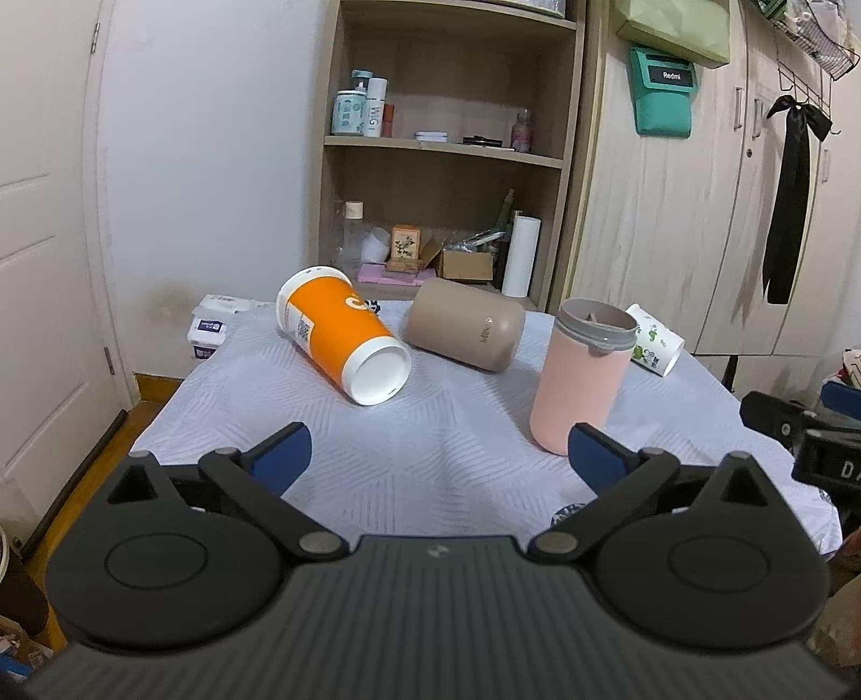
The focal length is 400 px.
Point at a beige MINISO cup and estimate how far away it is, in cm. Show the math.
Position in the image: (473, 327)
Endpoints: (412, 307), (519, 340)
Apparent span = sqrt((519 - 412)^2 + (340 - 307)^2) = 112 px
True span: about 10.8 cm
Distance from the camera = focal length * true span / apparent span = 400 * 10.8 / 112 = 38.6 cm
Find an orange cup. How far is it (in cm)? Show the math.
Position in the image: (321, 312)
Endpoints: (315, 363), (369, 309)
Apparent span = sqrt((369 - 315)^2 + (363 - 309)^2) = 76 px
True span: about 6.6 cm
Distance from the camera = focal length * true span / apparent span = 400 * 6.6 / 76 = 34.7 cm
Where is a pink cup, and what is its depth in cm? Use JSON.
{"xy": [593, 338], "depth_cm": 24.5}
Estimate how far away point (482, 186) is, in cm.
97.0
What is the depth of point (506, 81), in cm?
85.5
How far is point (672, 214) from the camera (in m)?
0.684
